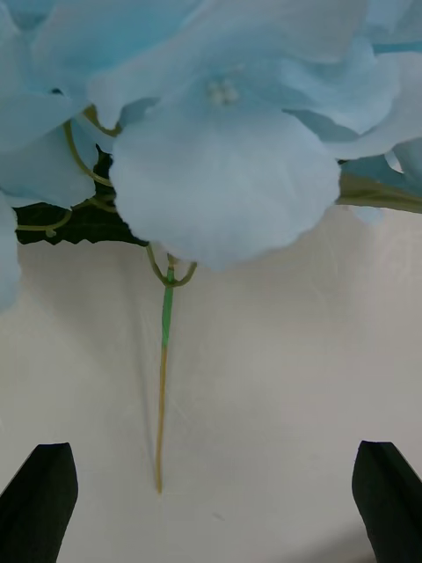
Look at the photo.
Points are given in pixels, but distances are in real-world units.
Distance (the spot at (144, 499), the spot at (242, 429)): 8.8 cm.
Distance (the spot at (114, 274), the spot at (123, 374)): 6.0 cm.
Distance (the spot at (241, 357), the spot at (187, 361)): 3.0 cm.
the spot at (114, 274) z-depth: 17.5 cm.
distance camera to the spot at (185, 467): 22.3 cm.
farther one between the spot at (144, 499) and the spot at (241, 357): The spot at (144, 499).
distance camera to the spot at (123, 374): 19.6 cm.
